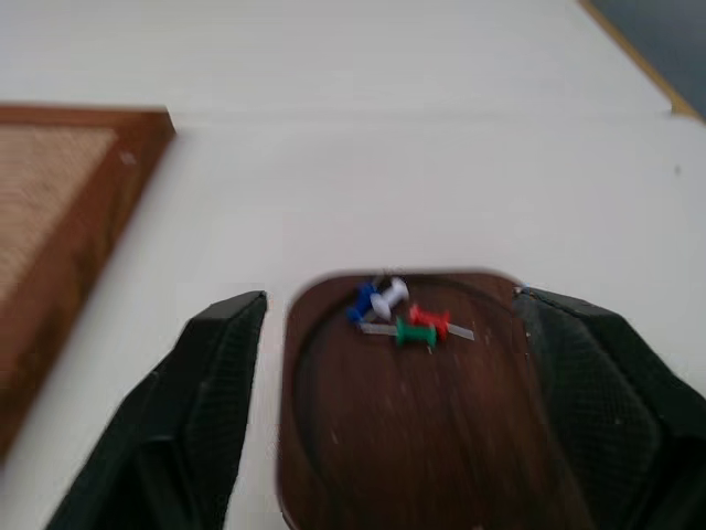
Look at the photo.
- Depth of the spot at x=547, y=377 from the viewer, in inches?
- about 3.4 in
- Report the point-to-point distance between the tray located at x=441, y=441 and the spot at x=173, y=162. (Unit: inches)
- about 7.1 in
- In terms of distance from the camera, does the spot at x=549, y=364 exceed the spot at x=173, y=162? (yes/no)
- no
